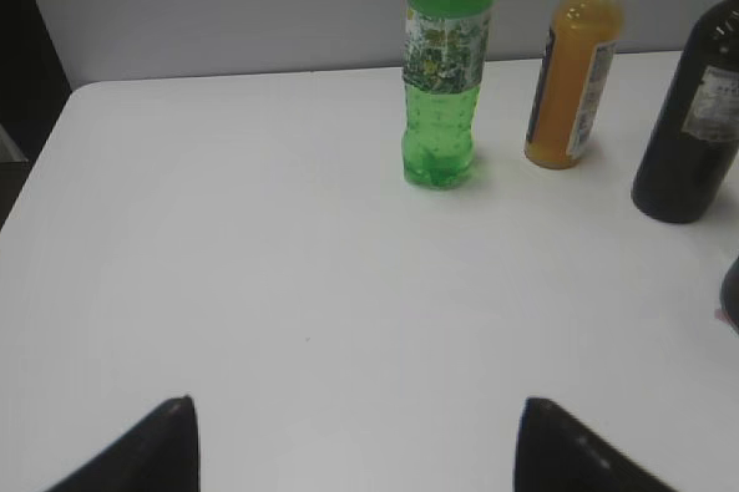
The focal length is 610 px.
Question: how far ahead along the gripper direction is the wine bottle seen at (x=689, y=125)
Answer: 33.3 centimeters

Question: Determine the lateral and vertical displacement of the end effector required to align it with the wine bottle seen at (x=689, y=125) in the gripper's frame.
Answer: 23.2 centimeters right and 2.5 centimeters up

